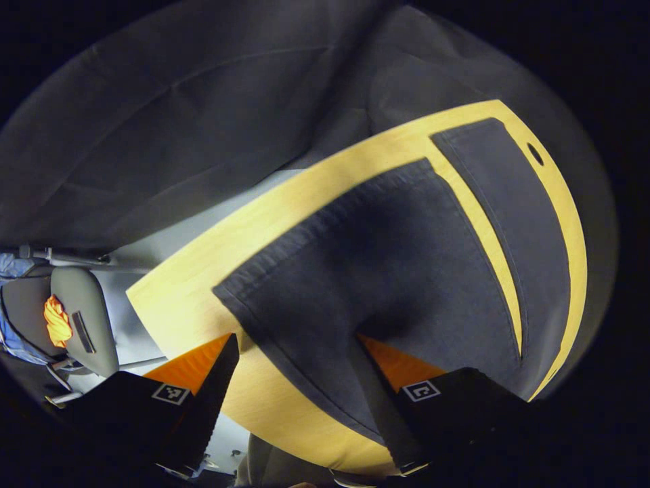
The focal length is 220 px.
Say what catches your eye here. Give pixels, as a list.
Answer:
- grey chair [80, 318]

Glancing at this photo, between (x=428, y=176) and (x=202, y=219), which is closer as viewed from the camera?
(x=428, y=176)

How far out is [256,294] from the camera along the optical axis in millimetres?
153

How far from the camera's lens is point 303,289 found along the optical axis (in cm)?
15.9

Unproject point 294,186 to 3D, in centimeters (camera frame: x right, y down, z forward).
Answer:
(-2.3, -5.2, 16.5)

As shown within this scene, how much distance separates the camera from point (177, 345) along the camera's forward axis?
0.137 meters

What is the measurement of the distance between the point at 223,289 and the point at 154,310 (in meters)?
0.075

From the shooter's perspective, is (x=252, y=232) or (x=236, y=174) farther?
(x=236, y=174)

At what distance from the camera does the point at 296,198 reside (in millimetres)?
164

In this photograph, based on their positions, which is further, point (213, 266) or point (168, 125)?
point (168, 125)

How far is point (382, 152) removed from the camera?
17.7cm

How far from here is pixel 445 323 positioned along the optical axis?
0.168m

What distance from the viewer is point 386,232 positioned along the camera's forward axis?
0.172 meters

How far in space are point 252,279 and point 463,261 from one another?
0.190m

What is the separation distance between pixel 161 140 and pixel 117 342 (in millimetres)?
1544

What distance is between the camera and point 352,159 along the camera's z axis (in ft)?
0.569

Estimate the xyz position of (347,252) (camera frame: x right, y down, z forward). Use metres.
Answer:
(0.018, 0.007, 0.167)

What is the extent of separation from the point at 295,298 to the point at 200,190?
0.697m
